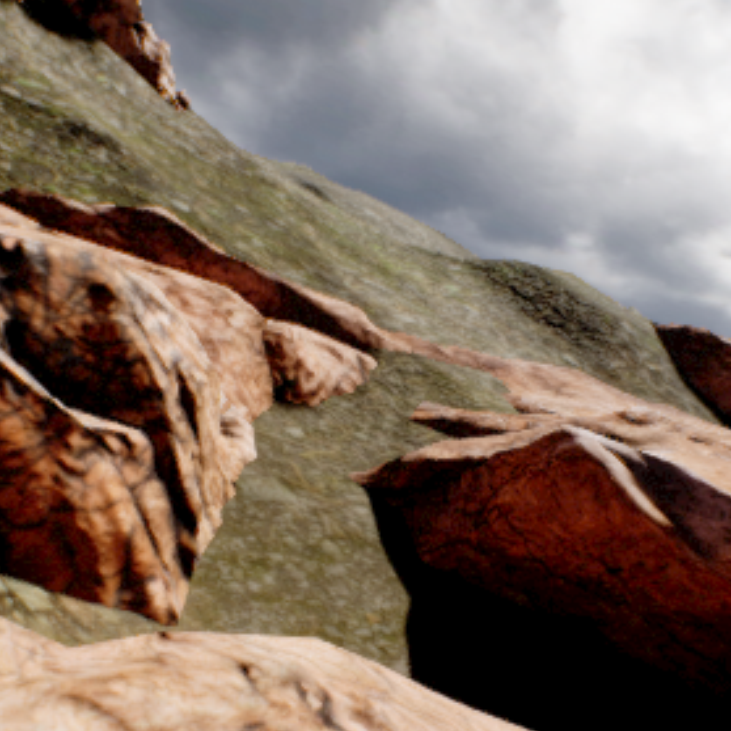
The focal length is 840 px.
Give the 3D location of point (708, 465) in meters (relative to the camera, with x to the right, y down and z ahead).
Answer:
(9.80, 2.87, 23.20)

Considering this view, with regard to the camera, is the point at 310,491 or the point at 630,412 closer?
the point at 310,491

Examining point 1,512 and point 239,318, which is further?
point 239,318

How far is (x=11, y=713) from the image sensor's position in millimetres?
11093

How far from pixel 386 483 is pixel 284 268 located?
856 inches

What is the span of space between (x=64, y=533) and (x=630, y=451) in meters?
14.5

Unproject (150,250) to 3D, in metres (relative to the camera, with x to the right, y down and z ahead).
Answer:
(-9.19, -4.84, 37.35)

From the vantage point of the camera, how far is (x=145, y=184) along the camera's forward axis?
158ft

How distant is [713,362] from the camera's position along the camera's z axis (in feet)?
215

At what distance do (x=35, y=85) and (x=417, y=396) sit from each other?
33998 millimetres

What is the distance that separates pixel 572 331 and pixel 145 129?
109 feet

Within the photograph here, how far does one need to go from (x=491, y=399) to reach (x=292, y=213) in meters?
26.5

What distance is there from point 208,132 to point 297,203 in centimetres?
1165

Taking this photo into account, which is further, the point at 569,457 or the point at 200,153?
the point at 200,153

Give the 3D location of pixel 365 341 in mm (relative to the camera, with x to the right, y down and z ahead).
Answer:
(80, -983, 39335)

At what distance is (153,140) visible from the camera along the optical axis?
58.8 m

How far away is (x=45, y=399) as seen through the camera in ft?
54.9

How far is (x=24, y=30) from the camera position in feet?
202

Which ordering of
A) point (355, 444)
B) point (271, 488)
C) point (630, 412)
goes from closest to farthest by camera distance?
1. point (271, 488)
2. point (355, 444)
3. point (630, 412)

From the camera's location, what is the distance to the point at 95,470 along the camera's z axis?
680 inches

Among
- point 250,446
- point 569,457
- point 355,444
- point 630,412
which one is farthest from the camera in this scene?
point 630,412

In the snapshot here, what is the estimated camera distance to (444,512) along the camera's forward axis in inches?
994

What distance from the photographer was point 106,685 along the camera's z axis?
11882mm
